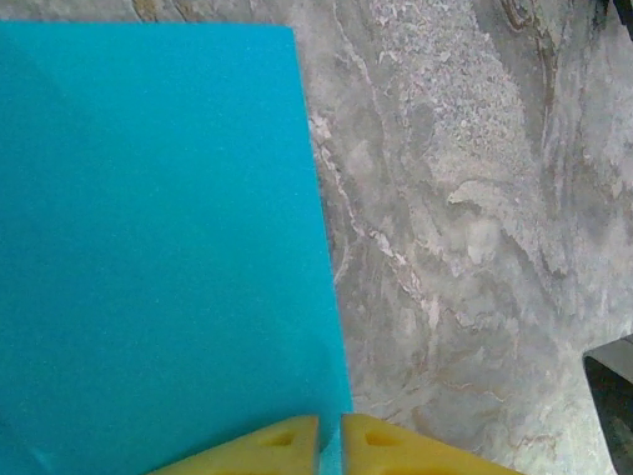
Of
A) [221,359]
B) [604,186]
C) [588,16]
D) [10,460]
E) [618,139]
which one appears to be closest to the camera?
[10,460]

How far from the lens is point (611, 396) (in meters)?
0.114

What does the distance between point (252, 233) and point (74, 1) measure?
4.1 centimetres

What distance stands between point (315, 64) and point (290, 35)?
0.011 metres

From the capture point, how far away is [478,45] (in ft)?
0.501

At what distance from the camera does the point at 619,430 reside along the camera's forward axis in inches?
4.55

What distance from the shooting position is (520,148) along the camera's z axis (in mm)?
180

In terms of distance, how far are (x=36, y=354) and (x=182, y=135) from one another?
0.117 feet

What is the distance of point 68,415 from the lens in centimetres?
6.2

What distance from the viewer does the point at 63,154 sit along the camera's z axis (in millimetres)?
61

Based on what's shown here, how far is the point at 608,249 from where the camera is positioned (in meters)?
0.288

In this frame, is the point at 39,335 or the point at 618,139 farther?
the point at 618,139

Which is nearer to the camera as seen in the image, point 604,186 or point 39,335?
point 39,335

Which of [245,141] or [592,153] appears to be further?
[592,153]

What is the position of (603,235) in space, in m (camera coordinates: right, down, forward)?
(0.164, -0.001, 0.276)

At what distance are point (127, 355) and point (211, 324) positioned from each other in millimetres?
14

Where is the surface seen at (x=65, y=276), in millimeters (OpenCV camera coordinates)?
(-32, 5, 62)

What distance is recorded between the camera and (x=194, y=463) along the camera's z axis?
0.070 metres

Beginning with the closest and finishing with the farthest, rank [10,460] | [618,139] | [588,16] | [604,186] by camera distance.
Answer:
[10,460]
[588,16]
[604,186]
[618,139]

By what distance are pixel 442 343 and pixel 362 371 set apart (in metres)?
0.038

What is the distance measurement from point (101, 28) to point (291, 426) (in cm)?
6.6

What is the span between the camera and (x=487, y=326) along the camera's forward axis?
0.164 meters

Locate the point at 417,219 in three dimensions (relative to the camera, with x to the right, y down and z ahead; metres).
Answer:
(0.027, -0.005, 0.129)
